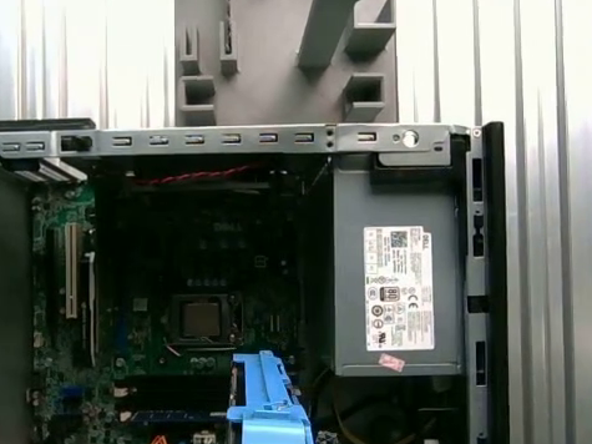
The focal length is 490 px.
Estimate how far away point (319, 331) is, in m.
0.384
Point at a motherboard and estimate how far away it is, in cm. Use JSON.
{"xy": [160, 283], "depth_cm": 45.2}
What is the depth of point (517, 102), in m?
0.463
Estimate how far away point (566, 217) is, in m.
0.460
